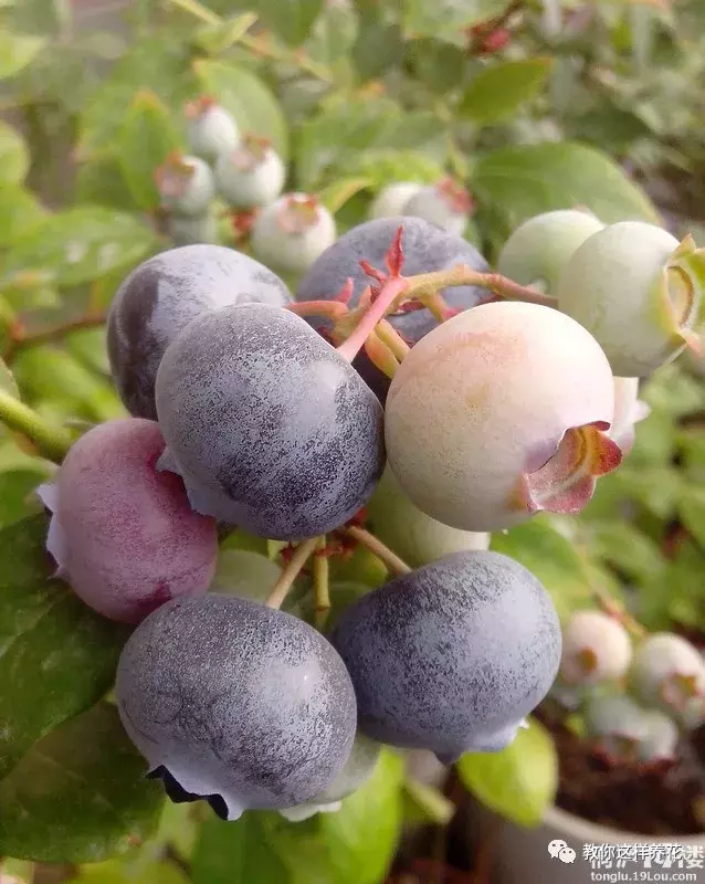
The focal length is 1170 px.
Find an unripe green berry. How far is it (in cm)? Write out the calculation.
Position in the image: (414, 527)
Opposite edges: (369, 501), (486, 548)
Apparent span = √((486 − 369)² + (548 − 501)²) = 126 px
Real span ≈ 1.1 cm
Distance from the camera = focal length × real span / apparent span = 1170 × 1.1 / 126 = 10.2 cm
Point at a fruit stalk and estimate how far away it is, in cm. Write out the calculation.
Position in the image: (473, 279)
Opposite edges: (407, 279), (555, 298)
Apparent span = √((555 − 407)² + (298 − 279)²) = 149 px
Real span ≈ 1.2 cm
Distance from the camera = focal length × real span / apparent span = 1170 × 1.2 / 149 = 9.4 cm
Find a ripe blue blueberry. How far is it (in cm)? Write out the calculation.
Position in the image: (237, 703)
Opposite edges: (124, 648), (345, 760)
Apparent span = √((345 − 124)² + (760 − 648)²) = 248 px
Real span ≈ 1.8 cm
Distance from the camera = focal length × real span / apparent span = 1170 × 1.8 / 248 = 8.5 cm
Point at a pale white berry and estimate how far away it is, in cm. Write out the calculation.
Position in the image: (501, 417)
Opposite edges: (401, 485), (600, 350)
Apparent span = √((600 − 401)² + (485 − 350)²) = 240 px
Real span ≈ 1.7 cm
Distance from the camera = focal length × real span / apparent span = 1170 × 1.7 / 240 = 8.3 cm
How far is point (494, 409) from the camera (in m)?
0.080
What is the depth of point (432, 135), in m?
0.175
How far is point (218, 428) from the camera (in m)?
0.079
